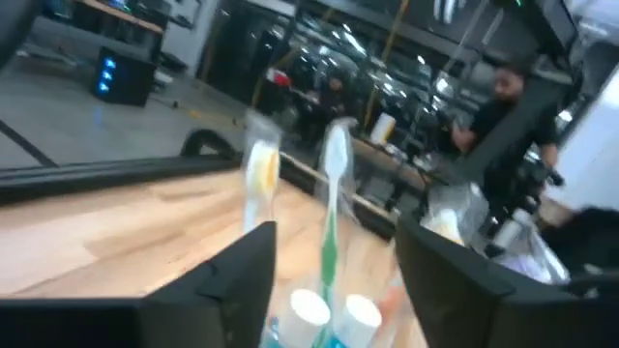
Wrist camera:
What's the straight distance from pixel [119, 122] over to pixel [404, 100], in metres?
Answer:
About 3.65 metres.
What's the straight distance from pixel [539, 318] over to pixel [147, 42], in metres?
Answer:
About 4.27 metres.
What's the straight distance from pixel [254, 55] over to pixel [162, 217], in metres?
Answer:
About 5.04 metres.
What distance is pixel [539, 318] from the camera at, in metres?
Answer:
Its depth is about 0.05 metres.
What distance separates pixel [147, 42] from the camera, in metres?
Answer:
3.54 metres.
Compared with pixel [404, 100], is pixel [162, 217] closer to the camera? Yes or no?
Answer:
yes
How far away does pixel [119, 122] sit from the point where this was shot, in metres?
Answer:
The depth is 2.90 metres.
Compare pixel [385, 285] with pixel [254, 55]: which one is closer to the camera?
Answer:
Pixel [385, 285] is closest.
